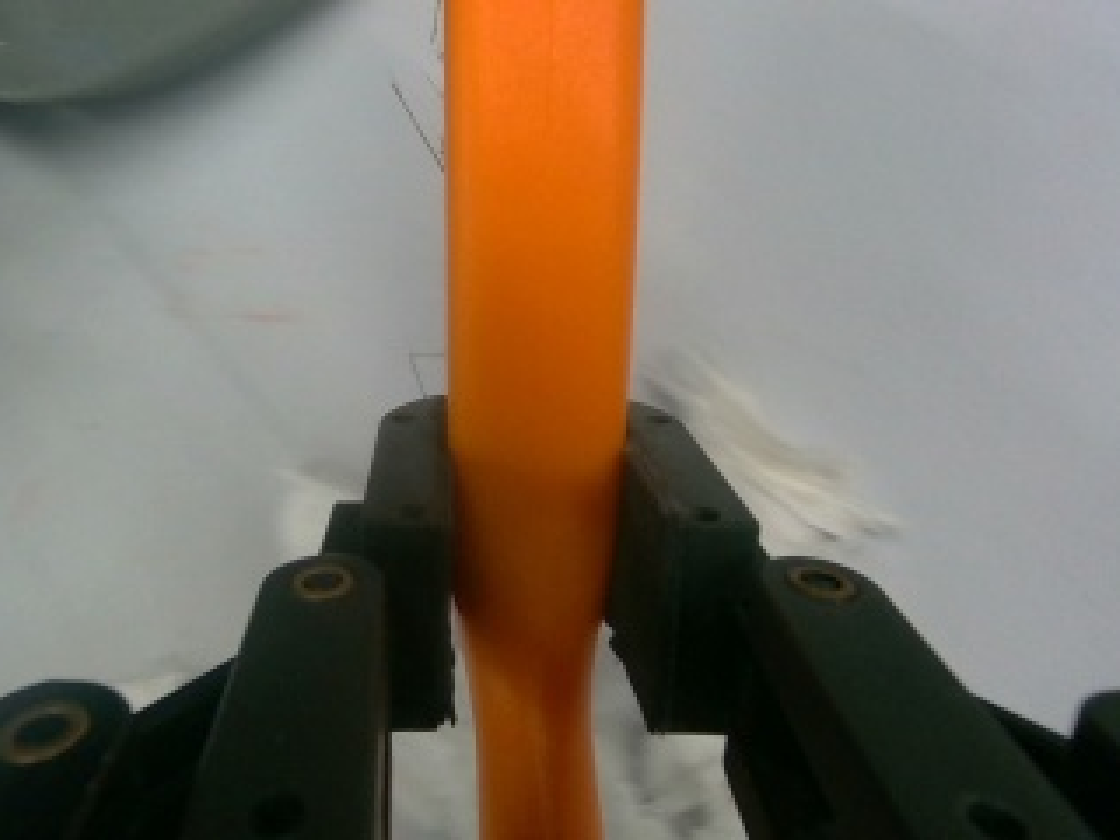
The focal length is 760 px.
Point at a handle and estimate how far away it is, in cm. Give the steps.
Position in the image: (540, 316)
Endpoints: (449, 419), (624, 419)
Size in the image = 624 - 449 = 175 px
Actual size ≈ 2.1 cm
Depth = focal length * actual size / size in the image = 760 * 2.1 / 175 = 9.1 cm
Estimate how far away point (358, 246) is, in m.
0.23
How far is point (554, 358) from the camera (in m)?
0.09
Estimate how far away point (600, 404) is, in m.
0.09
